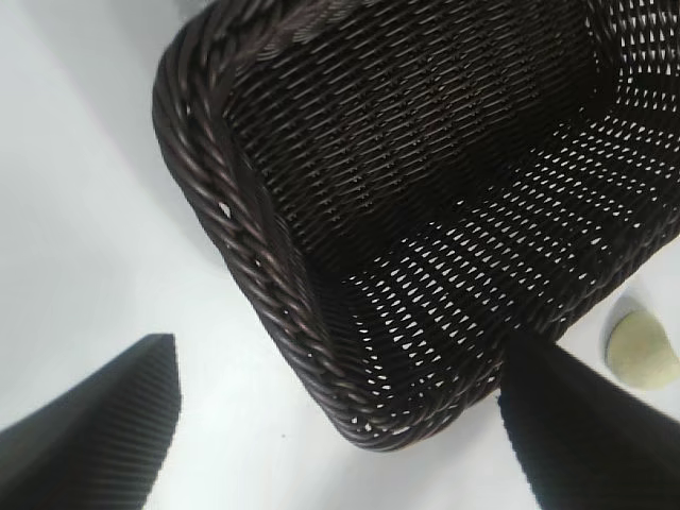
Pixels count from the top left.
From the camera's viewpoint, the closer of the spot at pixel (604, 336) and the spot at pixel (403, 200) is the spot at pixel (403, 200).
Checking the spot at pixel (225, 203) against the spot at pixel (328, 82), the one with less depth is the spot at pixel (225, 203).
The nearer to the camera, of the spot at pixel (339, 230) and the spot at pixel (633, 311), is the spot at pixel (339, 230).
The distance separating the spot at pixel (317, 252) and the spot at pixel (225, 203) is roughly 15 cm.
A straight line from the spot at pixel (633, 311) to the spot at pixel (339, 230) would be 39 cm long.
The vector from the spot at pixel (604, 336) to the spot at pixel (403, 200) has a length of 33 cm.
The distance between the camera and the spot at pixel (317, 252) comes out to 34 cm.
